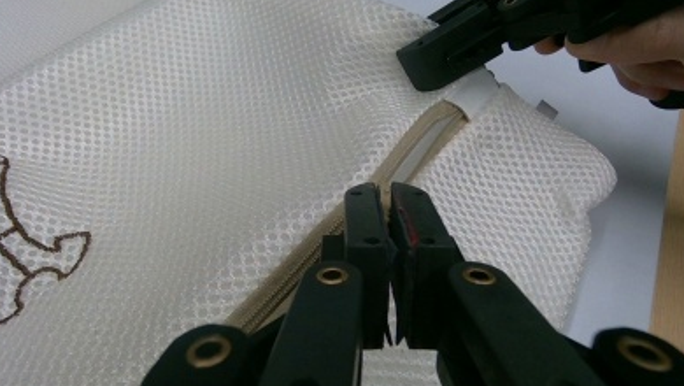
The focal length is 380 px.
(1) From where this photo was taken, how far away is the surface at (67,74)?
[1] 7.6 inches
[2] 3.5 inches
Solution: 1
(2) Need depth of the surface at (25,62) from the camera.
[1] 8.7 inches
[2] 5.1 inches
Solution: 1
(3) Estimate the camera's range to the surface at (35,160).
[1] 14.2 inches
[2] 3.7 inches
[3] 7.2 inches
Solution: 3
(4) Give me the range from the camera to the zip near (413,155).
[1] 1.7 inches
[2] 3.4 inches
[3] 6.7 inches
Solution: 3
(5) Is the surface at (178,376) more remote from the camera than the surface at (623,250)?
[1] No
[2] Yes
Solution: 1
(6) Work out how far the surface at (332,39) is from the camera's viewpoint.
[1] 5.0 inches
[2] 8.7 inches
Solution: 2
(7) does the surface at (411,292) exceed 2 inches in distance from the camera
[1] No
[2] Yes
Solution: 2
